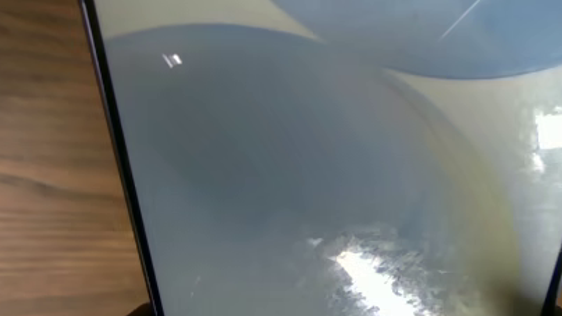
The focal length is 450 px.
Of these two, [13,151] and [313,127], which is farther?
[13,151]

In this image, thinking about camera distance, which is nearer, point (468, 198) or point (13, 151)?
point (468, 198)

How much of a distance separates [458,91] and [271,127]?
0.028 metres

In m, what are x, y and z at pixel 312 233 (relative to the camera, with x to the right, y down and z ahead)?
(0.005, 0.013, 0.075)

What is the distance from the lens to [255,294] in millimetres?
83

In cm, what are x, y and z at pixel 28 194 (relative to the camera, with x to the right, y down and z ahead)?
(-9.8, 1.4, 18.9)

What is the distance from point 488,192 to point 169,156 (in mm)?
50

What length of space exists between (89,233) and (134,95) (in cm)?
16.4

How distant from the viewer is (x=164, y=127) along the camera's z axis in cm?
7.1

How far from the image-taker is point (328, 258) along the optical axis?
0.253 ft

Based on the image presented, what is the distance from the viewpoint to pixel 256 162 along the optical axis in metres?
0.071

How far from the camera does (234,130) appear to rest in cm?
6.9

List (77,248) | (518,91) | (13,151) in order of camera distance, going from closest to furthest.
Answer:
(518,91) < (13,151) < (77,248)

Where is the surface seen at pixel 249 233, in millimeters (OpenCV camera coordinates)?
(-5, 13, 77)

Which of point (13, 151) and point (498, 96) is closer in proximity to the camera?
point (498, 96)

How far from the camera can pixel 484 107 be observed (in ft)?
0.205

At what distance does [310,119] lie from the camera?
6.7 cm

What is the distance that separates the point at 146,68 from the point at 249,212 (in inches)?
1.05

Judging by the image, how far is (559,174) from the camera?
0.211ft

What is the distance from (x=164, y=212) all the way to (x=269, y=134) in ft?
0.075

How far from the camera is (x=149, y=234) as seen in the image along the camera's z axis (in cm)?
8.0

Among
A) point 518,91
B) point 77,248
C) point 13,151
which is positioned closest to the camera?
point 518,91
